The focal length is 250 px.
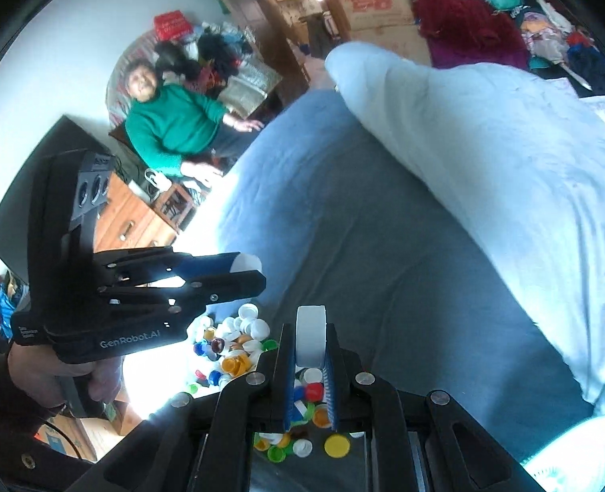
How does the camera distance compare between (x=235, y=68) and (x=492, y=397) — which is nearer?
(x=492, y=397)

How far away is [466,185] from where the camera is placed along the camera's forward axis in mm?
423

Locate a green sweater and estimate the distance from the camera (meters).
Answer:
[167, 122], 0.950 meters

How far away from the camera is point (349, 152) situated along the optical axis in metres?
0.677

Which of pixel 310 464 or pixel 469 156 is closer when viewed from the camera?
pixel 310 464

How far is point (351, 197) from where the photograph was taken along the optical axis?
0.574m

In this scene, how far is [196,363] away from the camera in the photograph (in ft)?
1.419

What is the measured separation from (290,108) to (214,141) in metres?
0.423

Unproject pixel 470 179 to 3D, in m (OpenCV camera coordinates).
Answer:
(0.357, -0.151, 0.423)

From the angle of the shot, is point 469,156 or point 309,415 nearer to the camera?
point 309,415

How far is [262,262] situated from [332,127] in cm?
54.8

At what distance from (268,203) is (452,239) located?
46.7cm

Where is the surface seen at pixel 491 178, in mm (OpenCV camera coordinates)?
(400, -154, 397)

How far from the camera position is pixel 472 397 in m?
0.260

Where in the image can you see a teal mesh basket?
[581,458]

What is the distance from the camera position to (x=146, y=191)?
117.3 cm

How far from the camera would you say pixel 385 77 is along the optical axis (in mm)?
609

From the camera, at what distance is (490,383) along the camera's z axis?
0.260m

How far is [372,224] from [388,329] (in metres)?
0.228
